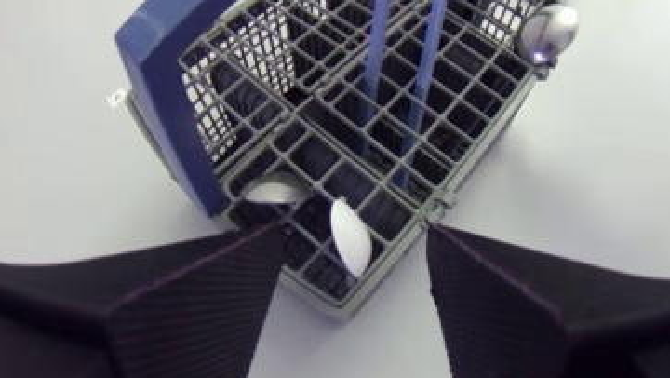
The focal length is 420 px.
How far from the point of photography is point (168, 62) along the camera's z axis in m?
0.096

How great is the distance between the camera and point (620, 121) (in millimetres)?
312

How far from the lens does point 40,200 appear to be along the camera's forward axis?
299 mm

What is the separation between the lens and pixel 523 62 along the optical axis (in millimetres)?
187

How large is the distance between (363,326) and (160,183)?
180 millimetres

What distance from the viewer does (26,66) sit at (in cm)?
35.6

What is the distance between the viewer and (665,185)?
0.287m

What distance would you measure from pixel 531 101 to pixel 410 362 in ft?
0.751

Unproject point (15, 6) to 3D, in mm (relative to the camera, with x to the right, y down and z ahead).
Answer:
(-427, -213, 397)

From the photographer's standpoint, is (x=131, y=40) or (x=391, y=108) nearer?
(x=131, y=40)

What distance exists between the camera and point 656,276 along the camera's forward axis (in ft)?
0.850

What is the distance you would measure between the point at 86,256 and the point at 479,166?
0.306 m

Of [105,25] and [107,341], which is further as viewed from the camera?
[105,25]

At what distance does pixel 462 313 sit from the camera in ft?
0.279

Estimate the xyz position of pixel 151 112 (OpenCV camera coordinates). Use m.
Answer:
(-0.052, -0.020, 0.110)

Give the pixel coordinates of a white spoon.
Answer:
(347, 233)

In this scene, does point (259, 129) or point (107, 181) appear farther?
point (107, 181)

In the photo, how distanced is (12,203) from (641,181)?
54.6cm
